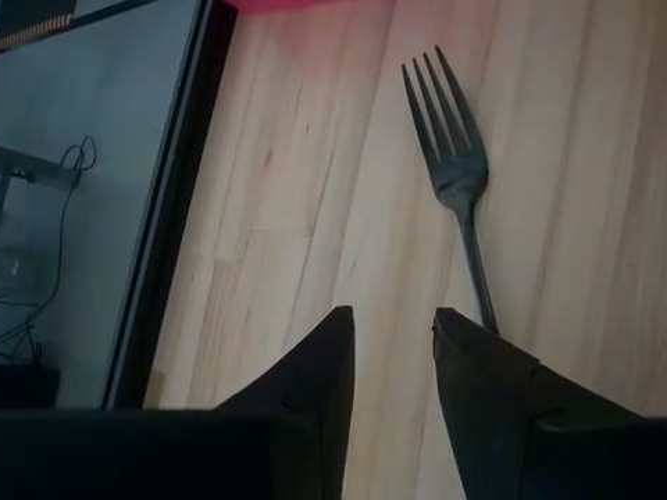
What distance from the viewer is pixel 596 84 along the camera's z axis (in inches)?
6.38

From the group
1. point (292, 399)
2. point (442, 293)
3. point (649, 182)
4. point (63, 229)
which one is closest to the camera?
point (292, 399)

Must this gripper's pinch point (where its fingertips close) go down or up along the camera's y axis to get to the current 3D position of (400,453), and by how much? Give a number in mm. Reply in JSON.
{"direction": "down", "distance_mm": 64}

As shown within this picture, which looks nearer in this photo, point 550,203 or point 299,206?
point 550,203

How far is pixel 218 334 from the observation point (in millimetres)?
262

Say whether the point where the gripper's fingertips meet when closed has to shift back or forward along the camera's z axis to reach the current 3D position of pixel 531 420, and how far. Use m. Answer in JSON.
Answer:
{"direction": "back", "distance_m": 0.050}

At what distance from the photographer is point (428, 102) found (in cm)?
20.2

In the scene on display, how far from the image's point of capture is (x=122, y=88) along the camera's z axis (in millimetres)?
2211

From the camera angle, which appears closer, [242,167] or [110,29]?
[242,167]

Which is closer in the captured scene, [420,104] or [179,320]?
[420,104]

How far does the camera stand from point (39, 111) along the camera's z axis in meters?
2.775

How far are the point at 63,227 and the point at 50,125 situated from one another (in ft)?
2.381

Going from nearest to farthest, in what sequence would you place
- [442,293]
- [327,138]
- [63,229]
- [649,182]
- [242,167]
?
1. [649,182]
2. [442,293]
3. [327,138]
4. [242,167]
5. [63,229]

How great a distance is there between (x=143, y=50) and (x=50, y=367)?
1523 mm

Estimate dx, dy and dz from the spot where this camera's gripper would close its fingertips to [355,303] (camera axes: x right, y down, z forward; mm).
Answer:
(-7, 5, 101)

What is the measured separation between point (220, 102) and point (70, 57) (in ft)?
9.615

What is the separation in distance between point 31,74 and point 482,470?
366.6 cm

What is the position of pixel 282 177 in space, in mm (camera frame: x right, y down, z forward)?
(-28, -41, 254)

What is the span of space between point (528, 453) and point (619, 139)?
0.139 m

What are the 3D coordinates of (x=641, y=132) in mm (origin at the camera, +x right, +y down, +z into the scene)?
(108, -41, 150)

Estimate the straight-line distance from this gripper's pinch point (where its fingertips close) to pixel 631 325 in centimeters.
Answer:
8.8

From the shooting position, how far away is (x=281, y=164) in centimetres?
25.7

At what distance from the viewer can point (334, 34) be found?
25.1 cm

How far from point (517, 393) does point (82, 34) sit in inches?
124.90

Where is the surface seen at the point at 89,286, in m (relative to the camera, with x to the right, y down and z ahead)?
(-1.073, 0.163, 2.045)

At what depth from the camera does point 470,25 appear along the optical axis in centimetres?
19.9

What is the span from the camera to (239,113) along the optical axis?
288 millimetres
